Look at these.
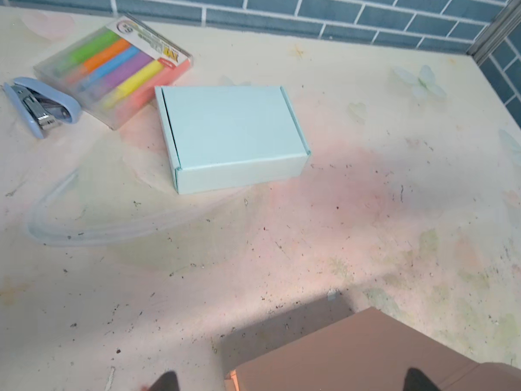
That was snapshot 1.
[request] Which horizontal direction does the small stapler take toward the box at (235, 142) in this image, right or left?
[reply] right
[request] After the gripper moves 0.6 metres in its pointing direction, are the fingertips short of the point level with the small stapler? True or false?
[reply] false
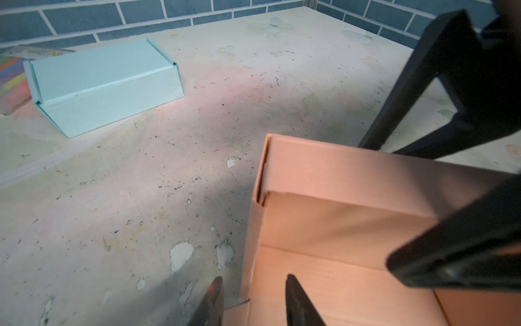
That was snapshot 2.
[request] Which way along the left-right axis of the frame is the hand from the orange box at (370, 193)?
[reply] left
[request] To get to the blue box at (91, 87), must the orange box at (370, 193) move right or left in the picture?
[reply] left
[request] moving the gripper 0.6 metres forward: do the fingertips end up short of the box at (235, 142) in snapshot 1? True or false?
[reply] false
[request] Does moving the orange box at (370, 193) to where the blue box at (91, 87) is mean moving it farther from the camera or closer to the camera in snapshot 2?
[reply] farther
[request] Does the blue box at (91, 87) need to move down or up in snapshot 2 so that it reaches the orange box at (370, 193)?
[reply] down
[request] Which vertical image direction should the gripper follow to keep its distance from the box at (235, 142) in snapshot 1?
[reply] down
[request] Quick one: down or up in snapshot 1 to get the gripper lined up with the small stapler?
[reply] up
